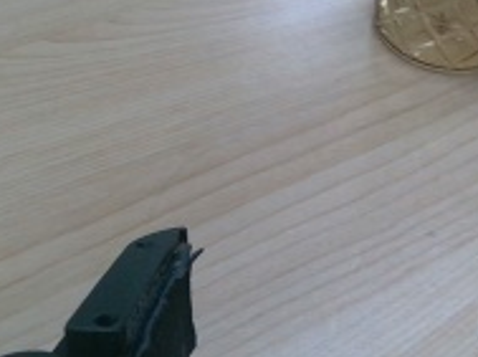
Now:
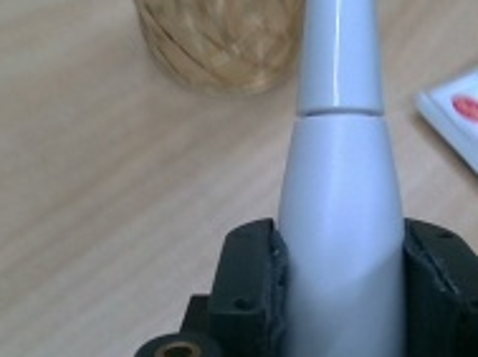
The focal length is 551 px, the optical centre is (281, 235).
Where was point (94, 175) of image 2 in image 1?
[322, 116]
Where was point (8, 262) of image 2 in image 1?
[242, 170]
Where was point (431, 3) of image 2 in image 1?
out of view
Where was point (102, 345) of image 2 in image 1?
[321, 253]
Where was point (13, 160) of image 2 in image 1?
[252, 94]
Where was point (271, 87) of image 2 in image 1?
out of view
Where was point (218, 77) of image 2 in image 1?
[441, 54]
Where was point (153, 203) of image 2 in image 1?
[373, 147]
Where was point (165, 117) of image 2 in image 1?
[387, 82]
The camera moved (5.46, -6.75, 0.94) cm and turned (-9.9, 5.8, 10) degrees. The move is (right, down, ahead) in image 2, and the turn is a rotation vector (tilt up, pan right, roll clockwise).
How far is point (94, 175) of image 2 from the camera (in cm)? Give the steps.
Same point in image 1: (322, 116)
Lens distortion: small
Corrected for the turn = (322, 116) rotated by (9.9, -5.8, -10) degrees = (236, 11)
Disparity in y = 11 − 175 = -164 px
Pixels from centre = 11 − 235 = -224 px
Depth = (focal length × move down − pixels from centre × move ahead) ÷ disparity = (551 × (-6.75) − (-224) × 0.94) ÷ (-164) = (-3719.25 − (-210.56)) ÷ (-164) = -3508.69 ÷ (-164) = 21.4 cm
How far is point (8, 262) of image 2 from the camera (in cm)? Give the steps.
Same point in image 1: (242, 170)
Lens distortion: small
Corrected for the turn = (242, 170) rotated by (9.9, -5.8, -10) degrees = (163, 83)
Disparity in y = 83 − 262 = -179 px
Pixels from centre = 83 − 235 = -152 px
Depth = (focal length × move down − pixels from centre × move ahead) ÷ disparity = (551 × (-6.75) − (-152) × 0.94) ÷ (-179) = (-3719.25 − (-142.88)) ÷ (-179) = -3576.37 ÷ (-179) = 20.0 cm
